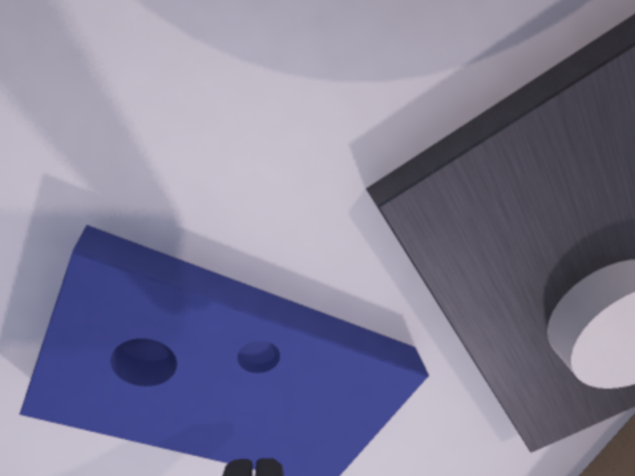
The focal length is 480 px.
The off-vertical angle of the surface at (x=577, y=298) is 0 degrees.
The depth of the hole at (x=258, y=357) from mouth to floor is 0.3 cm.
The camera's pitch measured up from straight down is 30 degrees.
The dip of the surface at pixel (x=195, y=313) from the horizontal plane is 0 degrees.
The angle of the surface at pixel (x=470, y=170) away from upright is 90 degrees.
